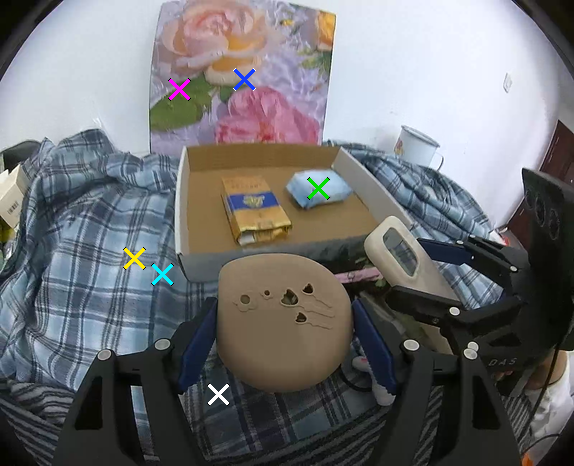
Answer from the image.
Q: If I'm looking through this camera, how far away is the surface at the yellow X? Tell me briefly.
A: Somewhere near 17.5 cm.
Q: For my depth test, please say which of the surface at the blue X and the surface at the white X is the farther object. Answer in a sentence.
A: The surface at the blue X is deeper.
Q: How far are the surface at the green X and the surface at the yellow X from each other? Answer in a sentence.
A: I get 21.2 cm.
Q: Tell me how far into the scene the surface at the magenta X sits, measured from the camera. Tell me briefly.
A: 24.5 cm, roughly.
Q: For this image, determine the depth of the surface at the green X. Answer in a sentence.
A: The camera is 25.0 cm from the surface at the green X.
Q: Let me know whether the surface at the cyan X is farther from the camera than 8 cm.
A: Yes
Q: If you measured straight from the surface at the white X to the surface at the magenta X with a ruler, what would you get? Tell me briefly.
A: roughly 37.6 cm
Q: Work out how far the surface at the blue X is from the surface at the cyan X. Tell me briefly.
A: Roughly 30.1 cm in a straight line.
